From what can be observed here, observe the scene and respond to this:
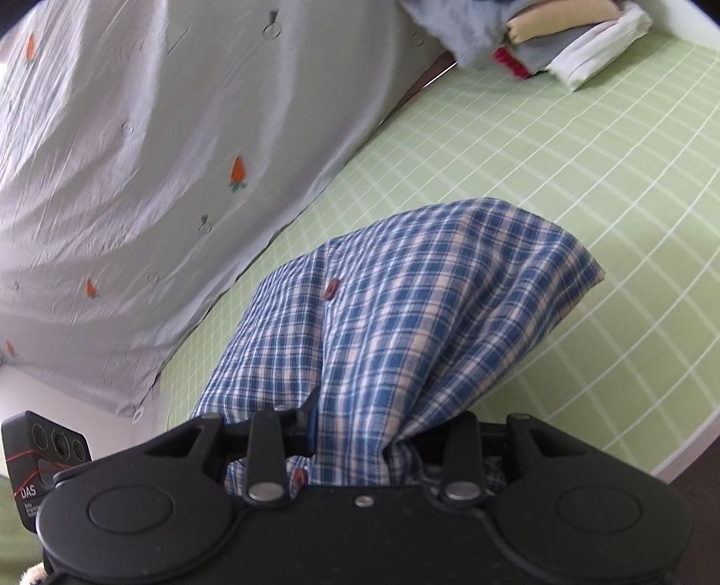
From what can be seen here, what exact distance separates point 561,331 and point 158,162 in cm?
57.1

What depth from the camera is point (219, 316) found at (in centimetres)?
63.6

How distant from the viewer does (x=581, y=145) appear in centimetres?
25.2

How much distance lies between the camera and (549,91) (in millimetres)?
307

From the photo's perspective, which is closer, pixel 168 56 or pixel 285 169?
pixel 168 56

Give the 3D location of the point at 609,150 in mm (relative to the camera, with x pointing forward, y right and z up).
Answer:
(227, 228, 153)

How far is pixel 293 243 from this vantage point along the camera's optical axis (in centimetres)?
54.3

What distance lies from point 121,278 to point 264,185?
0.382 metres

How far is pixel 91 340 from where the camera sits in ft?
2.258

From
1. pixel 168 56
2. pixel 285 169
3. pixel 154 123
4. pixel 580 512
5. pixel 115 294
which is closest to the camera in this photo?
pixel 580 512

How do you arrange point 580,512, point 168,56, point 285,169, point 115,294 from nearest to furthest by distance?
point 580,512 < point 168,56 < point 285,169 < point 115,294

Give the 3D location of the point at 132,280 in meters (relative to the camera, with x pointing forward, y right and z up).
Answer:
(0.591, -0.501, 0.070)

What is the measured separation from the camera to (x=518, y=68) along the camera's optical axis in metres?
0.331

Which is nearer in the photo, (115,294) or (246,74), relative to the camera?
(246,74)

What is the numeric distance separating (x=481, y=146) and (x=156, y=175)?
484 mm

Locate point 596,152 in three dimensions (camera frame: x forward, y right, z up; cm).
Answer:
(23.8, 21.7, 15.2)

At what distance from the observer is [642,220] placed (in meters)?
0.189

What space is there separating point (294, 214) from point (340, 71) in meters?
0.267

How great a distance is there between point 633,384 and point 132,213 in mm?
692

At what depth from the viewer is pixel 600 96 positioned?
251 millimetres

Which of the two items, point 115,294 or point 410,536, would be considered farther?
point 115,294

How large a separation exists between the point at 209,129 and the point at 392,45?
11.89 inches

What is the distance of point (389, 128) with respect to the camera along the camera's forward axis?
0.492 metres
